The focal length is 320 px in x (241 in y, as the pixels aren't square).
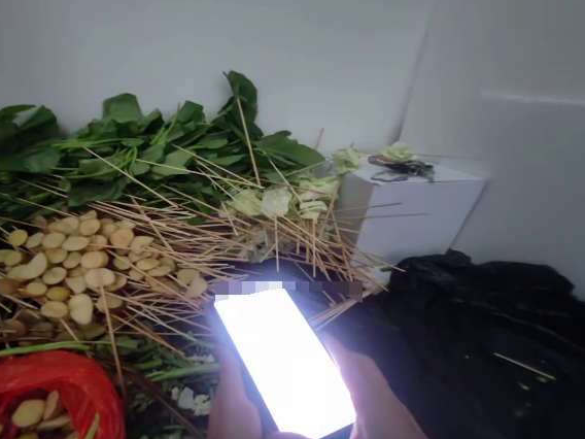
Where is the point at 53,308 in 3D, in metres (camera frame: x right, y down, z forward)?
(-0.268, 0.131, 0.314)

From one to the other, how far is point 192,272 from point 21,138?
1.090 ft

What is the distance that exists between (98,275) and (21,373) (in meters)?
0.144

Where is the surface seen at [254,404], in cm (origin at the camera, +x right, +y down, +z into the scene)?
(-2.8, 18.7, 22.9)

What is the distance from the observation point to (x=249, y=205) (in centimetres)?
56.8

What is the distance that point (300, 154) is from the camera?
1.930 ft

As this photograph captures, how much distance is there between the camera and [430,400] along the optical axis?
13.92 inches

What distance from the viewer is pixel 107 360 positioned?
0.314 metres

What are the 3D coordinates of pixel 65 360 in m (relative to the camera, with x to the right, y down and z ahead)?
(-0.220, 0.183, 0.269)

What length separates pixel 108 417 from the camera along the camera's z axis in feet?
0.766

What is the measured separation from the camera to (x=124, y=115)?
498 mm

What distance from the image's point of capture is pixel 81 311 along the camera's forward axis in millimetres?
330

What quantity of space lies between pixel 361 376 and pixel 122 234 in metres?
0.344

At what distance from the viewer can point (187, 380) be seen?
1.086 feet

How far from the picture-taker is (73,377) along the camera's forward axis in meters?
0.247
